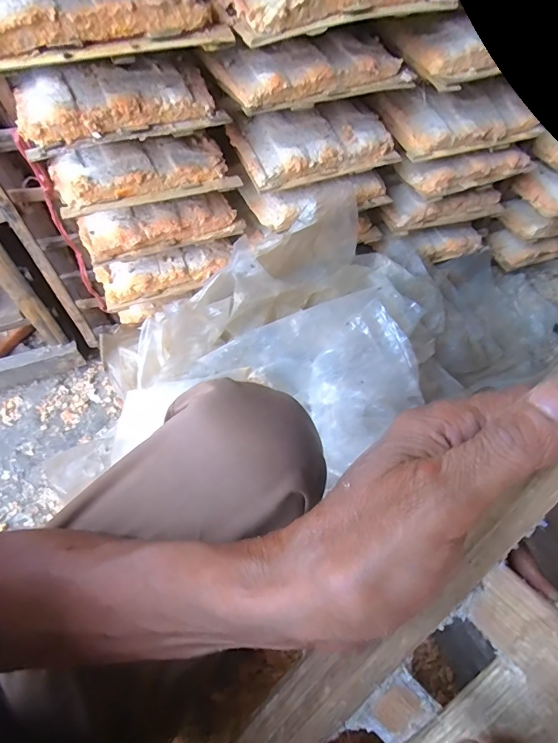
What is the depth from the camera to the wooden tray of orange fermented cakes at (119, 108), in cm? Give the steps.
Edge pixels: (16, 120), (206, 83)
Real span across the line of sight ~ 22.7 cm
Span in pixels = sqrt((206 - 16)**2 + (120 - 83)**2) = 194 px
Focal length ~ 420 px
Distance = focal length * real span / span in pixels = 420 * 22.7 / 194 = 49.1 cm
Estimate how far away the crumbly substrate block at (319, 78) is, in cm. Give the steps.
Edge pixels: (218, 85), (393, 55)
Real span across the line of sight ~ 22.2 cm
Span in pixels = sqrt((393 - 218)**2 + (85 - 55)**2) = 178 px
Distance = focal length * real span / span in pixels = 420 * 22.2 / 178 = 52.4 cm
